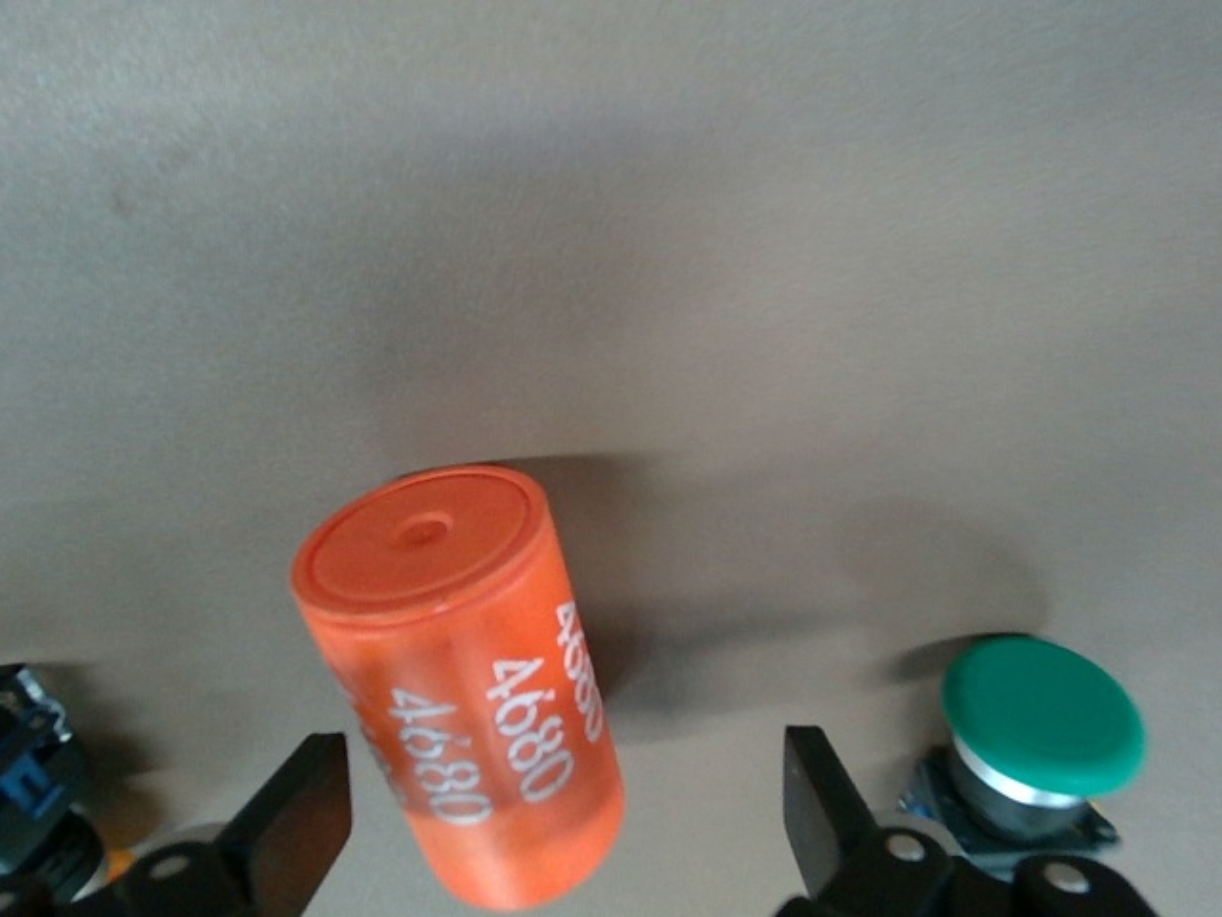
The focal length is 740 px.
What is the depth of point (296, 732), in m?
0.19
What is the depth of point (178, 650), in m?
0.17
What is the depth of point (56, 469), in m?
0.15
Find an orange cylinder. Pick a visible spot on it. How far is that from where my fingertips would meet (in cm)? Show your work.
Where the fingertips would meet: pixel (570, 746), depth ≈ 16.4 cm
Orange cylinder: pixel (434, 593), depth ≈ 11.6 cm
Forward = object depth - fingertip depth = 11.6 - 16.4 = -4.8 cm
Right of the fingertips ≈ -1.8 cm
Down from the fingertips ≈ -4.2 cm
Total distance = √(forward² + right² + down²) = √((-4.8)² + (-1.8)² + (-4.2)²) = 6.6 cm
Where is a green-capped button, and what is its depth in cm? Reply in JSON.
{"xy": [1041, 715], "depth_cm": 15.0}
